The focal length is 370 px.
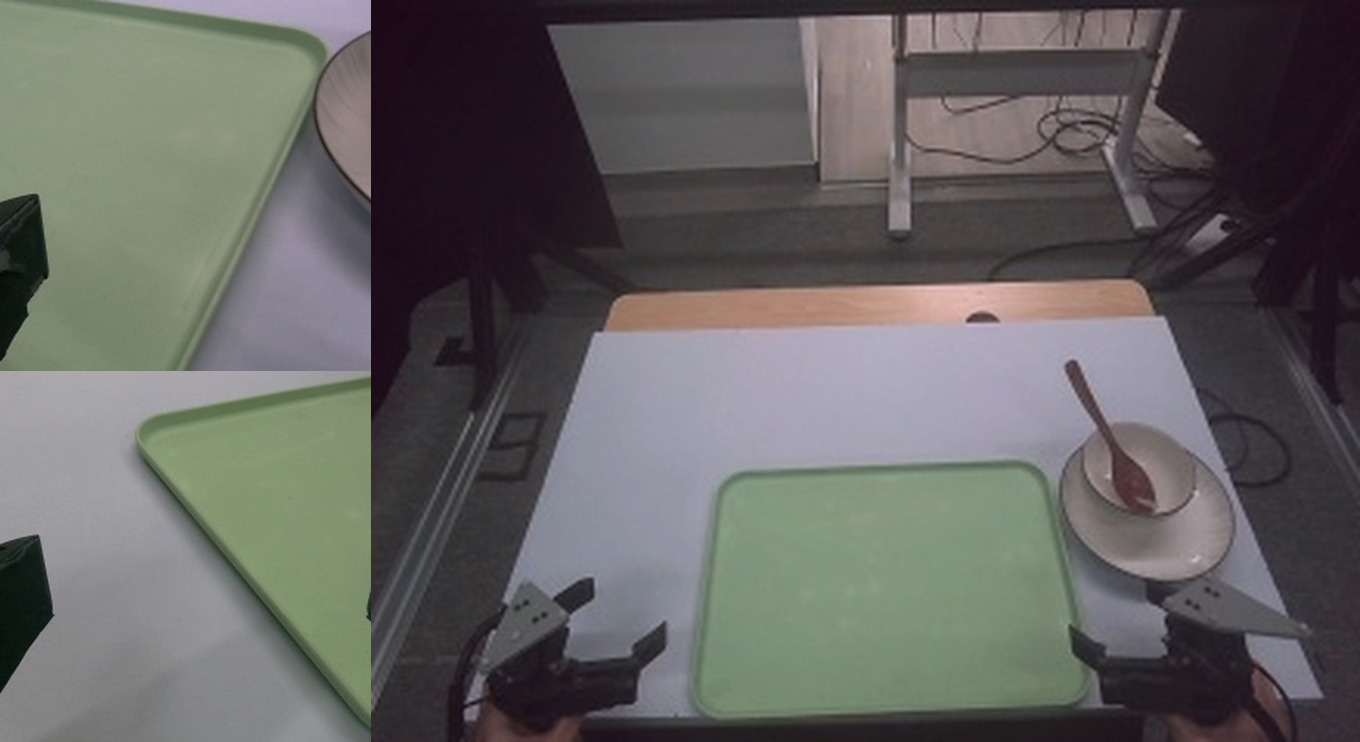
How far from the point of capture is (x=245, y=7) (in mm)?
313

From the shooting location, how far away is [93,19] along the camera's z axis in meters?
0.328

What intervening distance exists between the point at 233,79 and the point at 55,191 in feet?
0.446

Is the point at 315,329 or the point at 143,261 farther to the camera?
the point at 143,261

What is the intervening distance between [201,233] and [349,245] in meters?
0.069

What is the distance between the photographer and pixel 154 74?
10.42 inches

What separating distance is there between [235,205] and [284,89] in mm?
95

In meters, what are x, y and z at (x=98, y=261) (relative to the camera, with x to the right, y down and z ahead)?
(-0.042, 0.036, 0.177)

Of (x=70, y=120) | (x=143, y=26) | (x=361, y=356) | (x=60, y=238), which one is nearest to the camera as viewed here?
(x=361, y=356)

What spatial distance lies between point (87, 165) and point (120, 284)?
3.12 inches

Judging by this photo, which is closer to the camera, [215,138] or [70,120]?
[215,138]

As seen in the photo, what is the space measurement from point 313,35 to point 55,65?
0.633 feet

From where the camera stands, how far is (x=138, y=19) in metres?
0.314

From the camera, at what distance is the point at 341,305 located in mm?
153

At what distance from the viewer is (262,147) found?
207 millimetres

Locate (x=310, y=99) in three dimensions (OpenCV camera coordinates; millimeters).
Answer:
(73, -50, 215)

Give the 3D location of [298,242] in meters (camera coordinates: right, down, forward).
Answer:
(0.053, 0.027, 0.173)

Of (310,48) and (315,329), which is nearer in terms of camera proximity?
(315,329)

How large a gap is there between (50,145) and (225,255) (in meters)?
0.133

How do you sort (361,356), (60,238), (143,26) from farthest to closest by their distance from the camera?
(143,26)
(60,238)
(361,356)

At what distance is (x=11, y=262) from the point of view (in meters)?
0.074

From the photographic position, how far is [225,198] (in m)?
0.189

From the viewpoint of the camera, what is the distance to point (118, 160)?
21.6 cm
